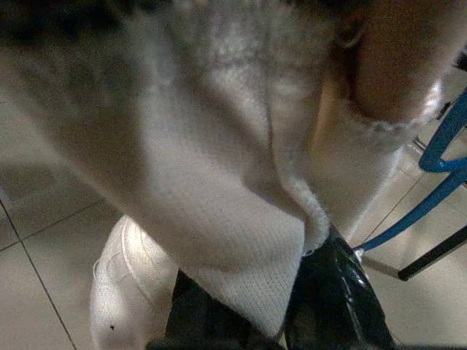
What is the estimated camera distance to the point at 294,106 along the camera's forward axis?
55 millimetres

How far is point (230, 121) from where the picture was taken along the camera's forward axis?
0.054 meters

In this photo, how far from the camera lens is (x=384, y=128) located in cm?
5.5

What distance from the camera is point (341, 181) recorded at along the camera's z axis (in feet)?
0.206

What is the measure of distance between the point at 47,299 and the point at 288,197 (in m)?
0.835

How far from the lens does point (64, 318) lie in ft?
2.207

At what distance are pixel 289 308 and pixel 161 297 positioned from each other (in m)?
0.061

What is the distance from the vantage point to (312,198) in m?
0.061

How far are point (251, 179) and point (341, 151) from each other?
19mm

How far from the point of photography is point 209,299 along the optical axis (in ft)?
0.187

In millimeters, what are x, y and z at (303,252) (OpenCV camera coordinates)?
(13, 16, 63)

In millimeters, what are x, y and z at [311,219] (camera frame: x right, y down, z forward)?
(15, 9, 61)

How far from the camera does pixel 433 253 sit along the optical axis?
0.769 metres
